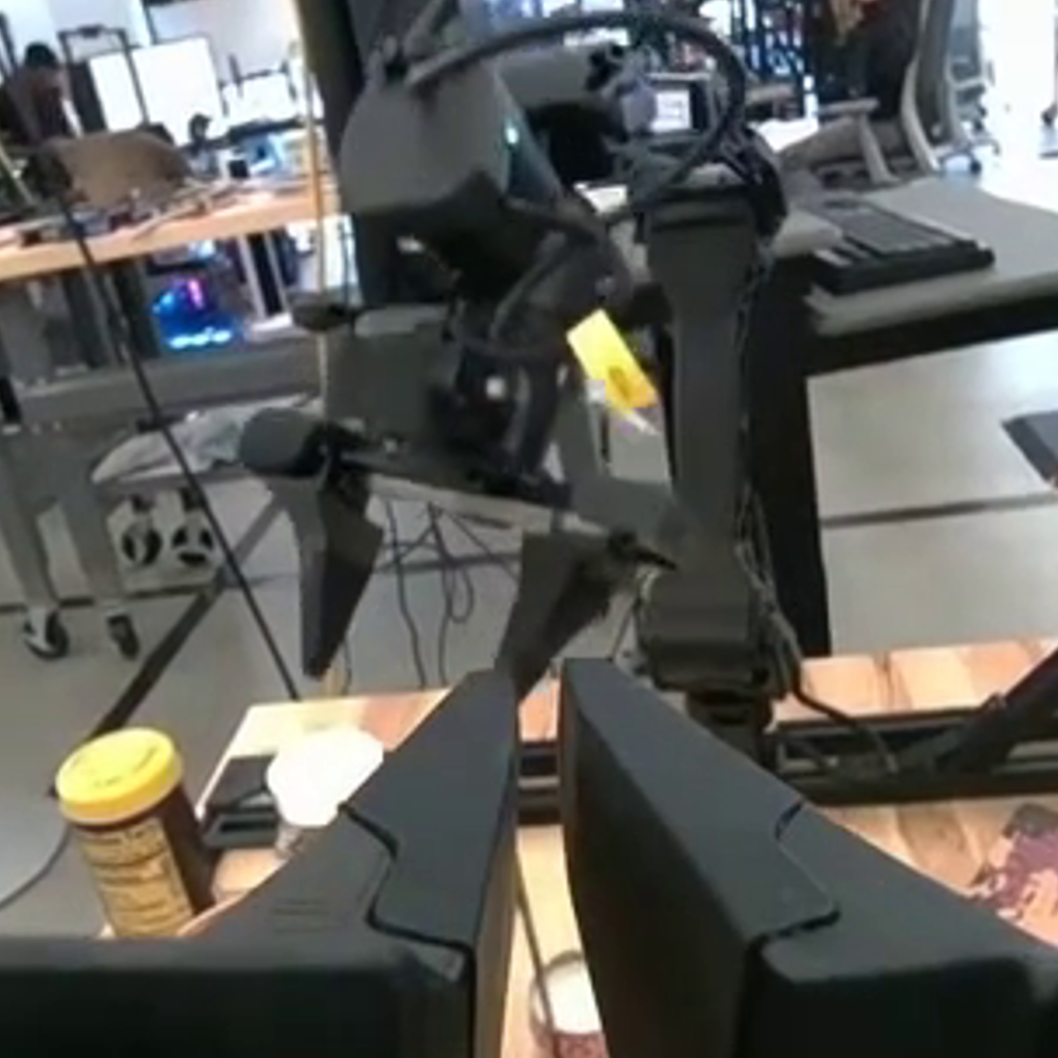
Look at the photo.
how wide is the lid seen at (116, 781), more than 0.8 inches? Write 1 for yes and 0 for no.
1

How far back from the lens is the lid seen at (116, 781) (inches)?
About 18 inches

